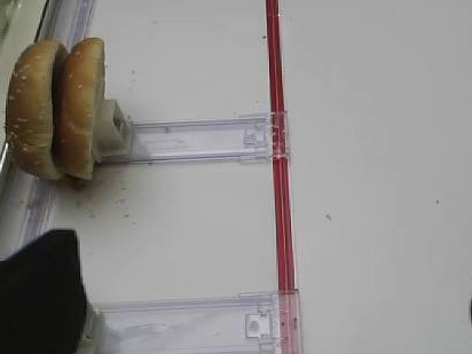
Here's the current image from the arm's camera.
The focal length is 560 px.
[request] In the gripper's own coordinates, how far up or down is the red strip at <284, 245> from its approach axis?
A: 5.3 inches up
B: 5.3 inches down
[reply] B: 5.3 inches down
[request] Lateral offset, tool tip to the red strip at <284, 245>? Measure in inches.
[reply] 0.2 inches to the right
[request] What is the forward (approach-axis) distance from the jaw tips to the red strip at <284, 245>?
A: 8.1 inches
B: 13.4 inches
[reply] A: 8.1 inches
